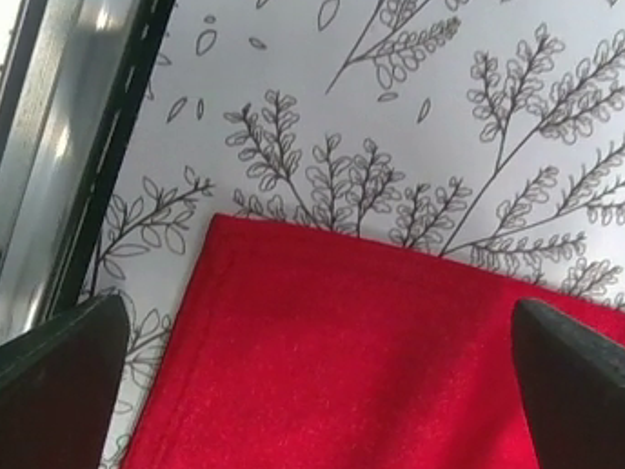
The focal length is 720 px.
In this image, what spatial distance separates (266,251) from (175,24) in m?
0.049

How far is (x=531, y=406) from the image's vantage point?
5.38 inches

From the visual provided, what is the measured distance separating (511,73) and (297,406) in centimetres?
8.7

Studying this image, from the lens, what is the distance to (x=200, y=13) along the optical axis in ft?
0.433

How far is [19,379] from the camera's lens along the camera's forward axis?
0.329 feet

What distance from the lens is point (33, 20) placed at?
13.4cm

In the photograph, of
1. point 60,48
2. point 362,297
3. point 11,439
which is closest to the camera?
point 11,439

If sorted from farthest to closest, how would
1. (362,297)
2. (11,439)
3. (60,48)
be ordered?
(362,297), (60,48), (11,439)

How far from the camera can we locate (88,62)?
136mm

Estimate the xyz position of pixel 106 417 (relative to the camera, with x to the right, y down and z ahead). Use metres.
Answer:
(-0.040, 0.036, 0.140)

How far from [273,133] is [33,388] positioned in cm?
6.5

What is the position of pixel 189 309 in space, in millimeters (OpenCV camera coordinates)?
(-26, 16, 153)

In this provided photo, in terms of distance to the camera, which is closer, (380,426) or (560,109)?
(560,109)

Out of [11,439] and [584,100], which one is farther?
[584,100]

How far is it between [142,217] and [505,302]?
0.082 m

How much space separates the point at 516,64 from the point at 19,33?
9.7cm

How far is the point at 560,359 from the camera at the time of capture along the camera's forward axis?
11.9cm

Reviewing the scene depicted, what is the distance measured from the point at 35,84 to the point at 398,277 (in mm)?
84

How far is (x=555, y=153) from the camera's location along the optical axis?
14.9 cm

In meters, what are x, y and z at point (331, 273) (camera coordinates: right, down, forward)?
(0.004, 0.008, 0.153)

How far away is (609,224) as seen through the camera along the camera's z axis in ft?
0.512

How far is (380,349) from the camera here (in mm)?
161

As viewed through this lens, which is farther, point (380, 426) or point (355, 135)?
point (380, 426)
